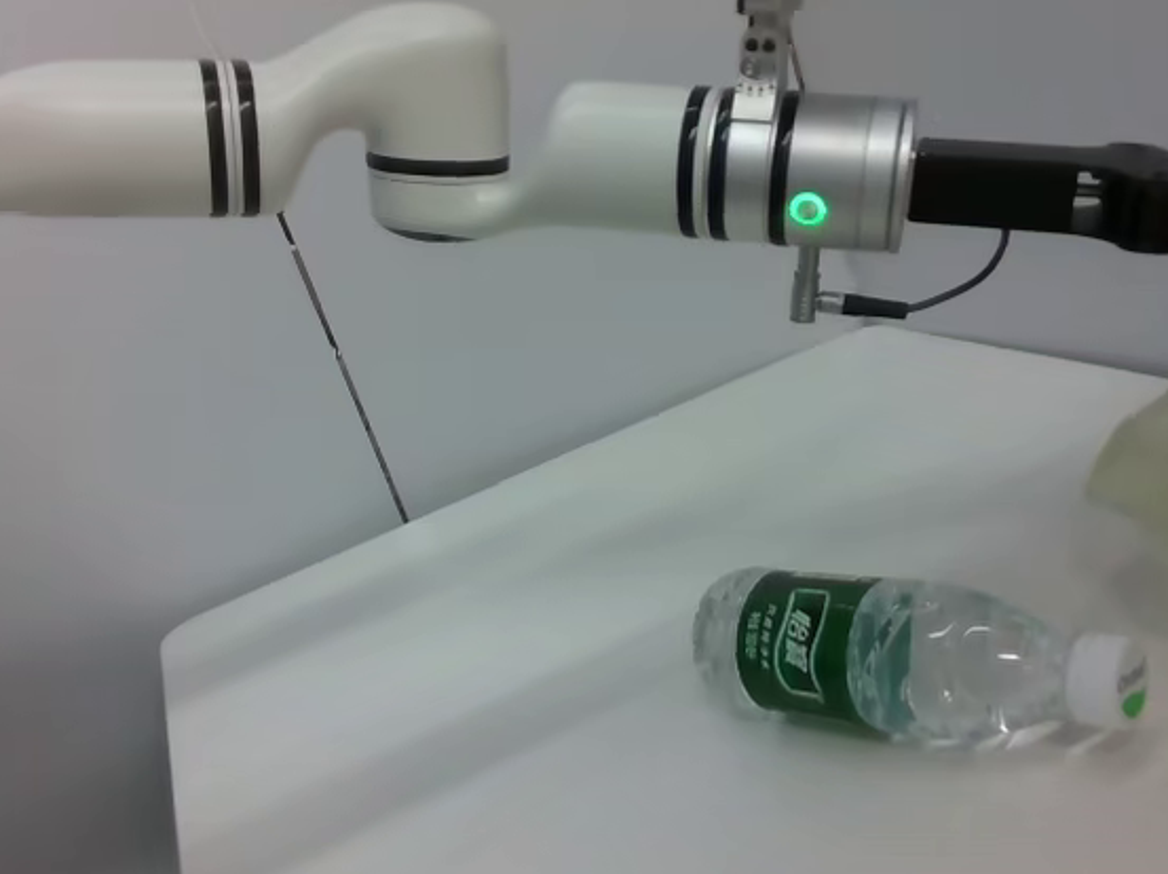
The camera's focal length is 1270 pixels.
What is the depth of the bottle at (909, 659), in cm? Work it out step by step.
Actual size ≈ 17.7 cm
Opposite edges: (696, 629), (1146, 694)
Size in the image = √((1146 - 696)² + (694 - 629)²) = 455 px
Distance from the camera = focal length × actual size / size in the image = 1270 × 17.7 / 455 = 49.4 cm
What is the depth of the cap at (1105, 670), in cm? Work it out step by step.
Actual size ≈ 3.1 cm
Opposite edges: (1105, 636), (1105, 727)
Size in the image = 727 - 636 = 91 px
Distance from the camera = focal length × actual size / size in the image = 1270 × 3.1 / 91 = 43.3 cm
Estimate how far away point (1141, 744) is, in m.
0.463
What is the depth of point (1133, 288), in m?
0.759
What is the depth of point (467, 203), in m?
0.496
